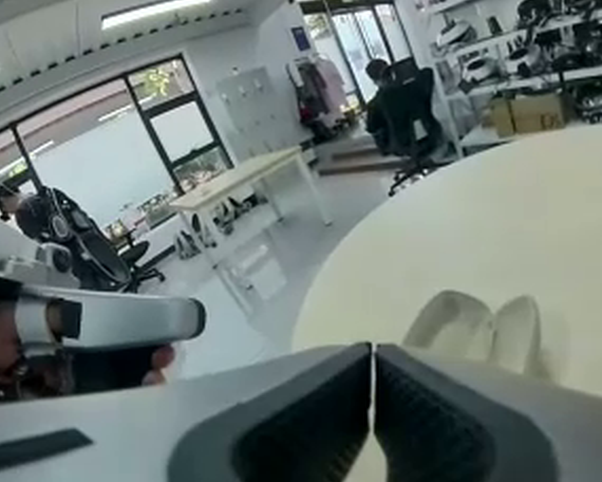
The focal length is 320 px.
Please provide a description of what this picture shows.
The picture shows a bright workspace viewed from above a gripper's dark jaws, with an open pale case on a rounded surface, people seated in office chairs, and shelves of equipment in the background.
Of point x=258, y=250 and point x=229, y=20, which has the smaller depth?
point x=258, y=250
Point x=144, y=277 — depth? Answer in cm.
about 374 cm
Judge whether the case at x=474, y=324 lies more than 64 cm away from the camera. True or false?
false
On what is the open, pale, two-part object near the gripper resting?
It is resting on the cream-coloured round table.
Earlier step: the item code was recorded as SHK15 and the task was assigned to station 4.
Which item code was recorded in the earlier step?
SHK15
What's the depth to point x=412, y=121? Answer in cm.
about 227 cm
